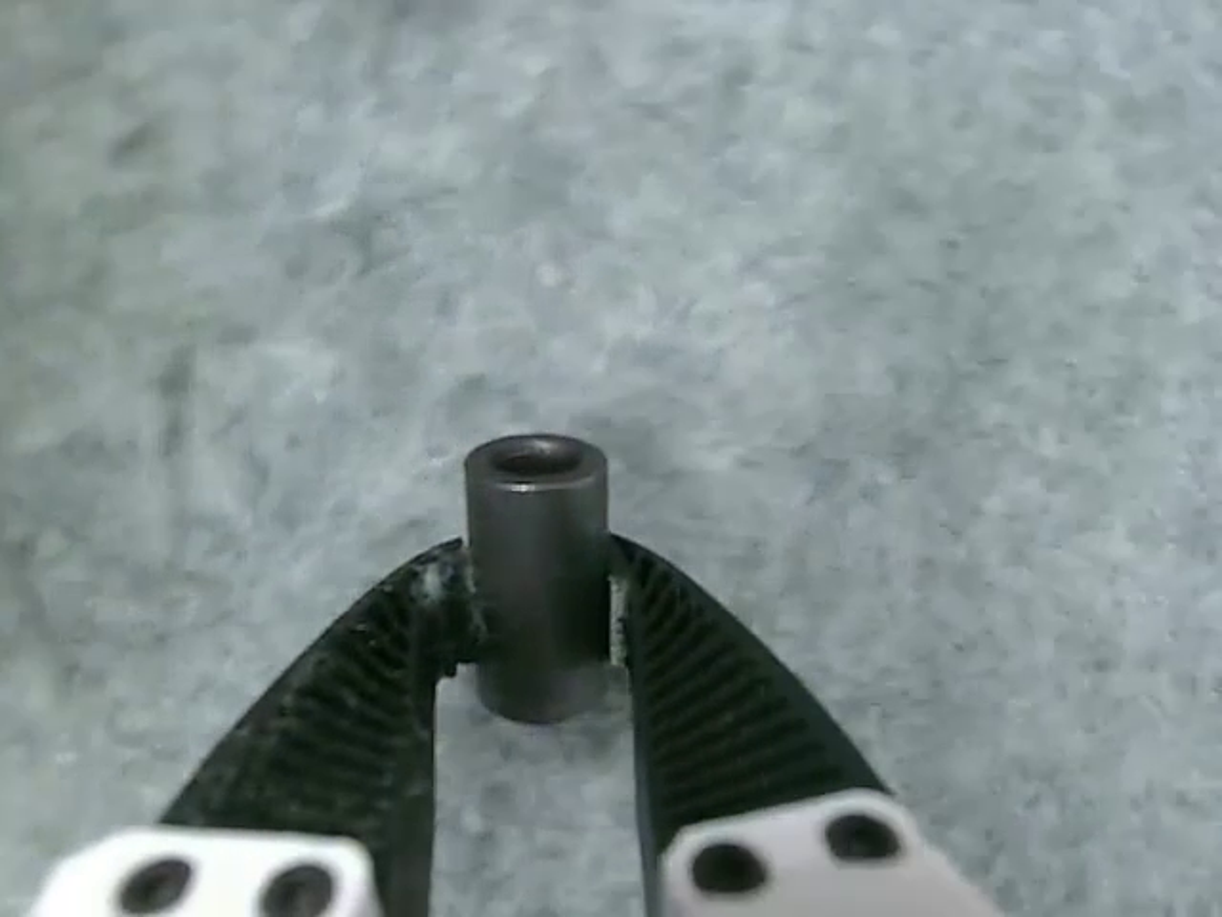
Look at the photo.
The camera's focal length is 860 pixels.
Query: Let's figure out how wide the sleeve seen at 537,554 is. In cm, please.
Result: 1.8 centimeters.
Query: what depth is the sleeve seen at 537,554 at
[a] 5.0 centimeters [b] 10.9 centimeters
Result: [b] 10.9 centimeters
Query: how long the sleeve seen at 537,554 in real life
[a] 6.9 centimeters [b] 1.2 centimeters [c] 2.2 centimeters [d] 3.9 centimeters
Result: [d] 3.9 centimeters
